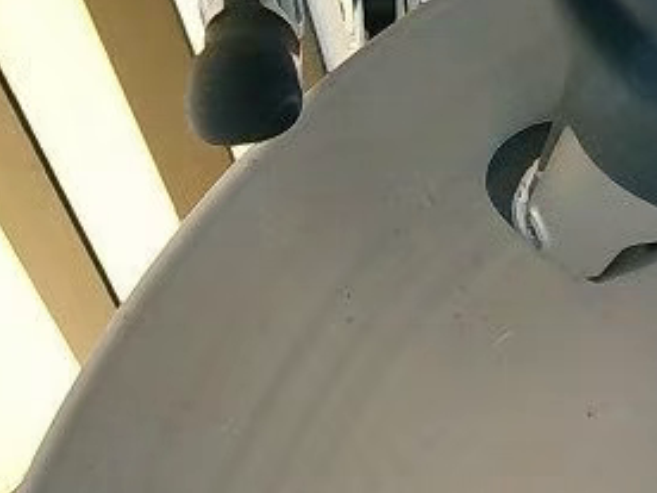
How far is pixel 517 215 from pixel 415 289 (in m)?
0.020

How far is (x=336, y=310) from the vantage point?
4.67 inches

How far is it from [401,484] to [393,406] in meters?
0.012

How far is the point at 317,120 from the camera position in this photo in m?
0.114

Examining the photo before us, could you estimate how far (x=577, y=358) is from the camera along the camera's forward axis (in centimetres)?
11.3

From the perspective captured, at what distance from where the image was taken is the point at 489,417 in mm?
117

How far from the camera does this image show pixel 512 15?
10.9 centimetres

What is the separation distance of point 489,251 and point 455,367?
1.9cm

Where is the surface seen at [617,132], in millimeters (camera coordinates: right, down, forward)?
(33, -13, 81)

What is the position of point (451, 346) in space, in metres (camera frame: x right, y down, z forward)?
(0.020, 0.016, 0.119)

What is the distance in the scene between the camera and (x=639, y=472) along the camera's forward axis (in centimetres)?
10.9

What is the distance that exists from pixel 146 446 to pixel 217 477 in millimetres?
11

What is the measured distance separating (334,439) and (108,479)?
0.104ft

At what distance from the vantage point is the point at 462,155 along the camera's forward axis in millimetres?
114

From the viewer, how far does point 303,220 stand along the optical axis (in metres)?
0.116

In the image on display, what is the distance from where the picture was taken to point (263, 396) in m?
0.117

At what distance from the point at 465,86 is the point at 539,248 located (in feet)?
0.092

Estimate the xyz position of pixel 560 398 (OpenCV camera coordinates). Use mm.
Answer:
(36, 23, 114)
